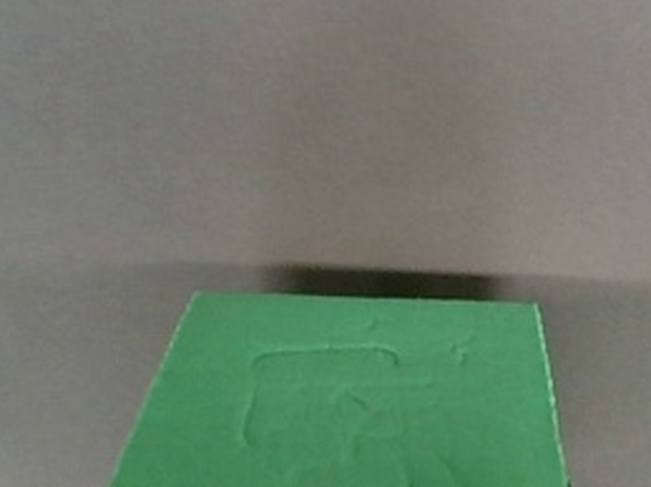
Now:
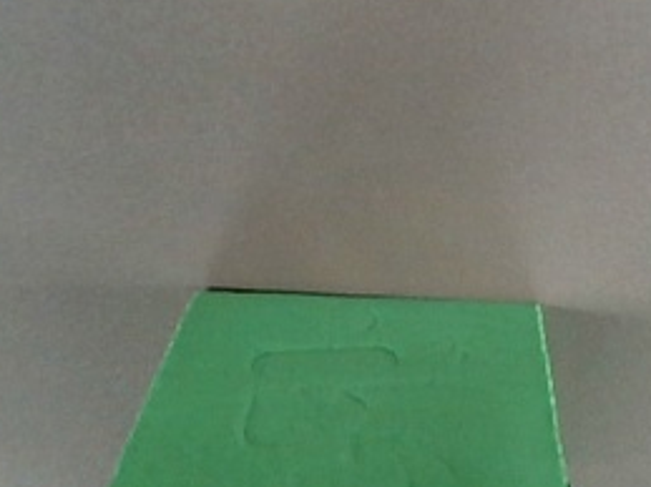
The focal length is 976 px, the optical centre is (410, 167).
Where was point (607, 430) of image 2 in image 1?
out of view
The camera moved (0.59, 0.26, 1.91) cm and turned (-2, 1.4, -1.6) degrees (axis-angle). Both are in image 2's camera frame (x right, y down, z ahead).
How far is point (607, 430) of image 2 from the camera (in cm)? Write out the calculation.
Same point in image 1: out of view, so can't triangulate
Estimated depth ≈ 18.0 cm
